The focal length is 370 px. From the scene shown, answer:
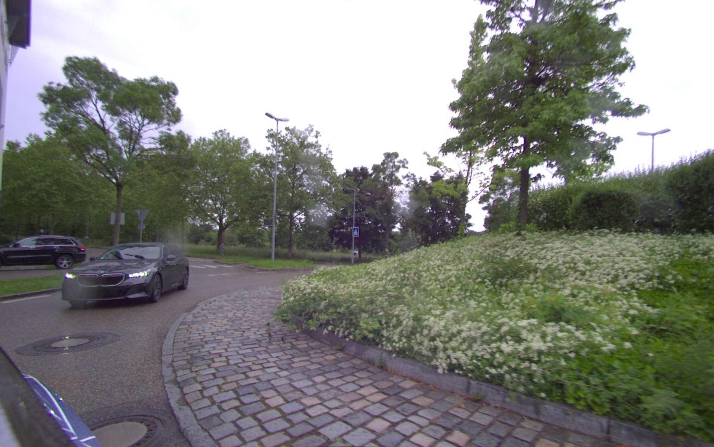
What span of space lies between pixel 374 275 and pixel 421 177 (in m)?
30.6

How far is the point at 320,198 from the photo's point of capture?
112ft

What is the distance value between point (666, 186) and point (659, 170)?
302 cm

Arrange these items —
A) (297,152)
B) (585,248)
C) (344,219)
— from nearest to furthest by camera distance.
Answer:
(585,248) < (297,152) < (344,219)

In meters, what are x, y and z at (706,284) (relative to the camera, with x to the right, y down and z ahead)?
(4.42, 0.75, 4.63)

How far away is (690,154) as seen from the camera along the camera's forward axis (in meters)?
8.23

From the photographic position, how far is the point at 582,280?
4.87m

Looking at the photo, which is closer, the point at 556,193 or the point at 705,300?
the point at 705,300

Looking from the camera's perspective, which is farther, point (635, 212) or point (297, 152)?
point (297, 152)

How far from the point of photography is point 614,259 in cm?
539

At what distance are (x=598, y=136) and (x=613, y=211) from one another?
1.67 m

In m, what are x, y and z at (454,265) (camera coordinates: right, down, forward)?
(1.78, 0.73, 6.40)

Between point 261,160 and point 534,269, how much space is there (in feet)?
97.2

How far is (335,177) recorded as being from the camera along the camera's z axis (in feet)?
132

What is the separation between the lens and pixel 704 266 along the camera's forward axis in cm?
517

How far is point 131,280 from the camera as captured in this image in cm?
894

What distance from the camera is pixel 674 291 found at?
14.8 ft

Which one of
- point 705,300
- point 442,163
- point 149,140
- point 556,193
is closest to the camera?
point 705,300

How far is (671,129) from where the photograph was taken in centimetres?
2579

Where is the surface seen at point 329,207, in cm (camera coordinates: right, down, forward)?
(-198, -128, 3321)

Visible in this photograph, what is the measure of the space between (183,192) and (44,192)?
45.8ft

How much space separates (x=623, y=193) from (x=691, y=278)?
341 centimetres

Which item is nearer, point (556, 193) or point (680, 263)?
point (680, 263)
